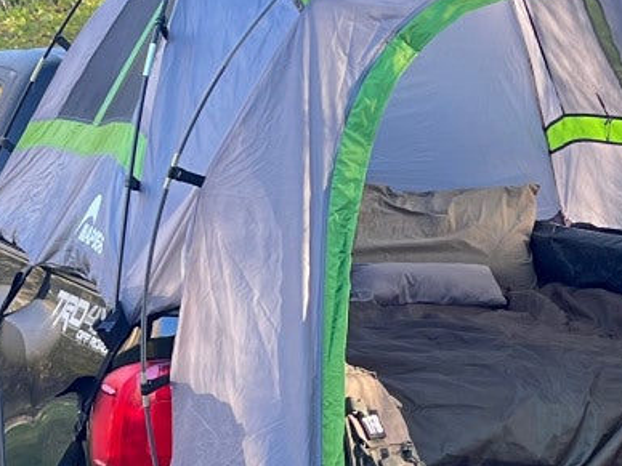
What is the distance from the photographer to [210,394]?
9.54 feet

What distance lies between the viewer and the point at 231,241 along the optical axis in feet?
9.82

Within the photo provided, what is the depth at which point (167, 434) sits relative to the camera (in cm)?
296

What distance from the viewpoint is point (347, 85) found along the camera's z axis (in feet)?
10.0

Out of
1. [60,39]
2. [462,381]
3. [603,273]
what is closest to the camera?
[462,381]

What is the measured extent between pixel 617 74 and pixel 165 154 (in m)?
2.68

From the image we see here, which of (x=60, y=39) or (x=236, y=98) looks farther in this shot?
(x=60, y=39)

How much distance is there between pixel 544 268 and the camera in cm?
565

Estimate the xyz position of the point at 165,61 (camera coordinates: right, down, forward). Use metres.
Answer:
(-0.32, -0.38, 3.44)

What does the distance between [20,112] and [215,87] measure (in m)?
1.56

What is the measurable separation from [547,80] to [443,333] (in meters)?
1.88

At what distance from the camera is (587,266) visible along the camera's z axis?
5.40m

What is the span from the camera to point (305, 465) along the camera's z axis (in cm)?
291

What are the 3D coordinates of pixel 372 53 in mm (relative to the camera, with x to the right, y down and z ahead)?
(125, -361, 3080)

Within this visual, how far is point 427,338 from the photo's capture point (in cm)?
426

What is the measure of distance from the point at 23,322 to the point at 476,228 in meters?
2.41

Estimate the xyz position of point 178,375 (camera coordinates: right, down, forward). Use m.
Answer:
(-0.25, 0.27, 2.92)

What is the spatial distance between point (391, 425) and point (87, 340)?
703 mm

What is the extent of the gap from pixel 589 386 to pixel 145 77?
4.54ft

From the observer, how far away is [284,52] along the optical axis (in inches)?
120

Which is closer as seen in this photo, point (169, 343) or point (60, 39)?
point (169, 343)

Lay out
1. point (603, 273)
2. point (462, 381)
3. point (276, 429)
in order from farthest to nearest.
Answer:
point (603, 273)
point (462, 381)
point (276, 429)
